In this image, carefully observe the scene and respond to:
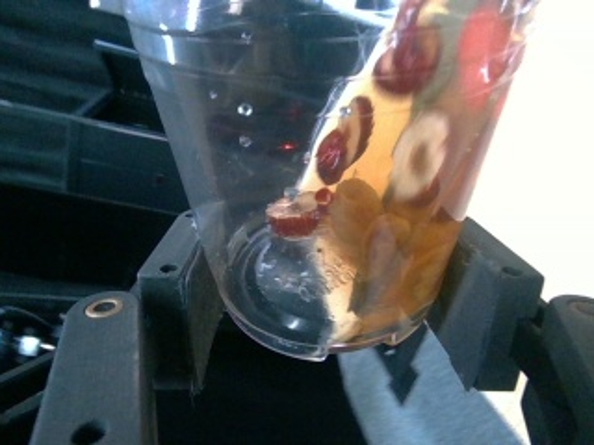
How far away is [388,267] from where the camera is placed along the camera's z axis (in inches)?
3.05

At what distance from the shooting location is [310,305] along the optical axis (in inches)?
3.20

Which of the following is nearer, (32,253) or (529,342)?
(529,342)

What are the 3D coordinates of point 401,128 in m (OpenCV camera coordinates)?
(0.016, -0.014, 0.063)

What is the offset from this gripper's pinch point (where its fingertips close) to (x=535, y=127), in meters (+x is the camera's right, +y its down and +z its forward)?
(0.176, -0.080, 0.197)

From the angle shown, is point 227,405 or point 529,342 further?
point 227,405

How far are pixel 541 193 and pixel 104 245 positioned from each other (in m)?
1.16

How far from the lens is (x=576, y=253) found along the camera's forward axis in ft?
0.88

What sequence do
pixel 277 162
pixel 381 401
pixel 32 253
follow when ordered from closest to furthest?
pixel 277 162, pixel 32 253, pixel 381 401

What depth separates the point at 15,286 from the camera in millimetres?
1067

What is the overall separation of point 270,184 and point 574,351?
0.05 metres

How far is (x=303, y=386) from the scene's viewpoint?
1.33 m

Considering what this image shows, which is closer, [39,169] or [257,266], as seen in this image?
[257,266]

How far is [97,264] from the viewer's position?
1.19 m

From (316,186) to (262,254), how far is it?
0.73 inches

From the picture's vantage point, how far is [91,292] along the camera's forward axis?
3.742ft

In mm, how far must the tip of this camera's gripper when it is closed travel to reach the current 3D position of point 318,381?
1364

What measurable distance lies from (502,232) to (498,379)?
0.899 feet

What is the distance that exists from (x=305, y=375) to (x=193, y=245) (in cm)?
138.1

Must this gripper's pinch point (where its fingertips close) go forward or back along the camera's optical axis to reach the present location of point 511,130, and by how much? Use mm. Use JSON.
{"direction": "forward", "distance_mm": 219}

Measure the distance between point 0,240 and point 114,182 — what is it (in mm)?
361

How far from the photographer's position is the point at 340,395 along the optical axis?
1.36 m

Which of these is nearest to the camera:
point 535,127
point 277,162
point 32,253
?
point 277,162

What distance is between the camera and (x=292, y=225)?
0.07 metres

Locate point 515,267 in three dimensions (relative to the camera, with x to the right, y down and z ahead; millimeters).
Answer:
(41, 9, 77)

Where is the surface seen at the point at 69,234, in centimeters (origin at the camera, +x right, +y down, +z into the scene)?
(-65.9, 3.5, 114.2)

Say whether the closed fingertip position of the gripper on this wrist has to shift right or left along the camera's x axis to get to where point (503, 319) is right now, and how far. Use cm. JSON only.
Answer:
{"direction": "right", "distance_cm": 3.3}
